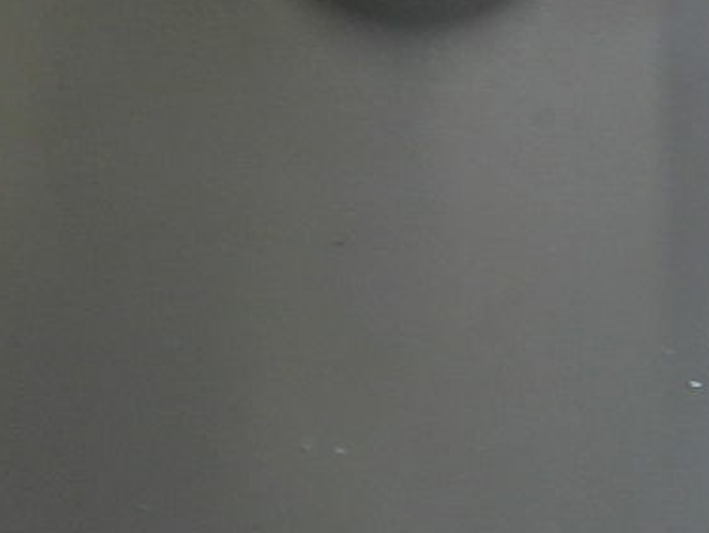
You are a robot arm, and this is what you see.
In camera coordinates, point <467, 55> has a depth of 416 millimeters.
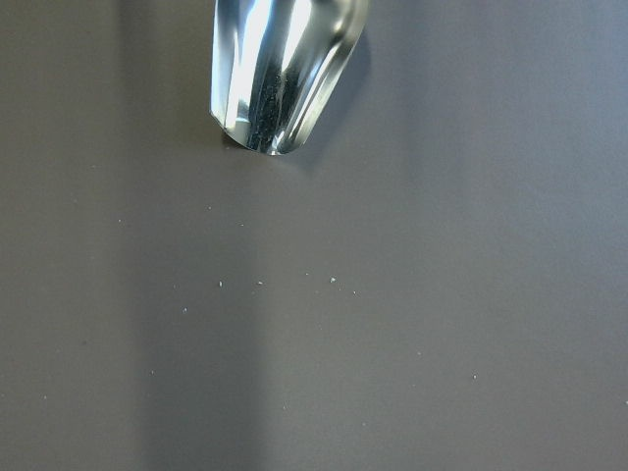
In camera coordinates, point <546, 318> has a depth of 316 millimeters.
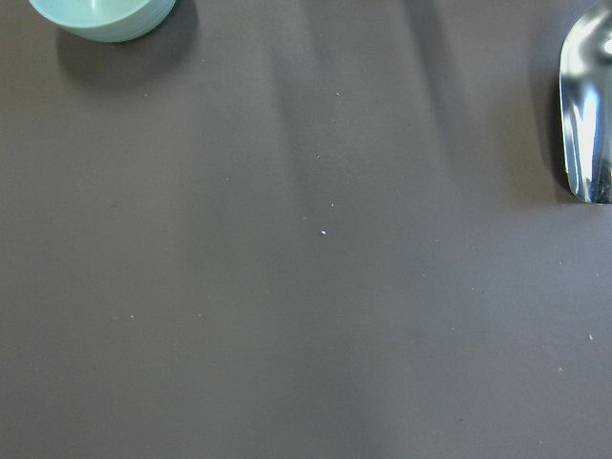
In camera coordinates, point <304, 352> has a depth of 332 millimeters.
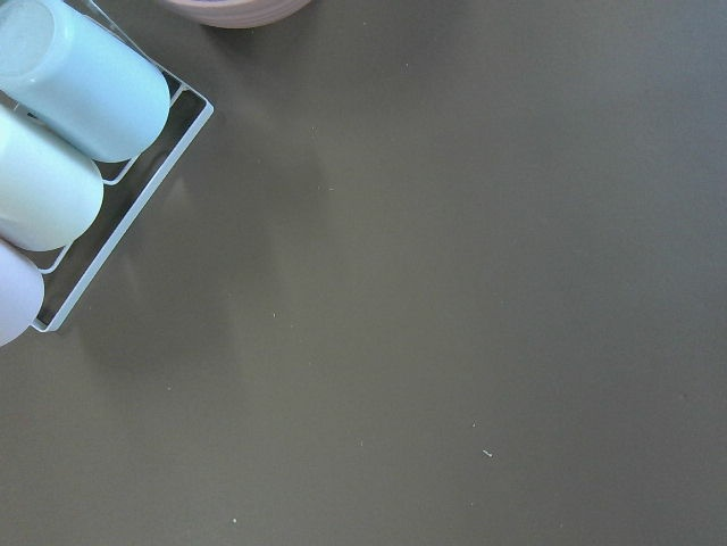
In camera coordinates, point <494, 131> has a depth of 424 millimeters.
